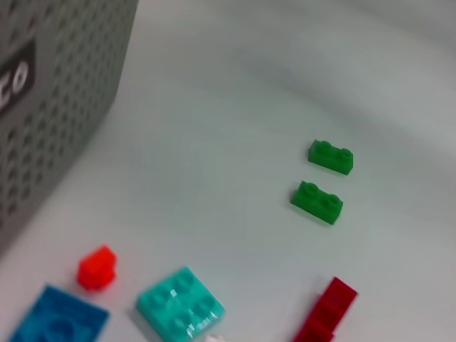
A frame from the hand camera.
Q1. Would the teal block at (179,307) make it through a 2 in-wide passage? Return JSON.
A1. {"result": true}

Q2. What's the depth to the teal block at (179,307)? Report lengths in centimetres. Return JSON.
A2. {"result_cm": 24.6}

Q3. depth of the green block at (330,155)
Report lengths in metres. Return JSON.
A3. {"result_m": 0.368}

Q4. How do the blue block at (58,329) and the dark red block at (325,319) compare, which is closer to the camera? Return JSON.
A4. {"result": "blue block"}

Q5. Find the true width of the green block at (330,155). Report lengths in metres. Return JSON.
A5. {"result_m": 0.018}

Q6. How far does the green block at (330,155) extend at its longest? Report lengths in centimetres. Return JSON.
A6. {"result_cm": 3.4}

